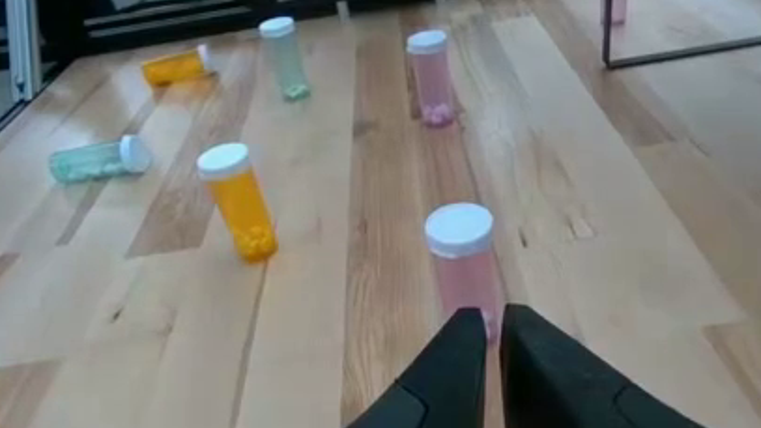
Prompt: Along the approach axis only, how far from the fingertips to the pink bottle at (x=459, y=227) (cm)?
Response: 12.1

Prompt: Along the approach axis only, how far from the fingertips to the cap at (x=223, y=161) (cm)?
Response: 19.7

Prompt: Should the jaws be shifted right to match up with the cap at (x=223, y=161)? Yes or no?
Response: no

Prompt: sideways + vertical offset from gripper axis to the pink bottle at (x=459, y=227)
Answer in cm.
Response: left 0.2, then down 2.5

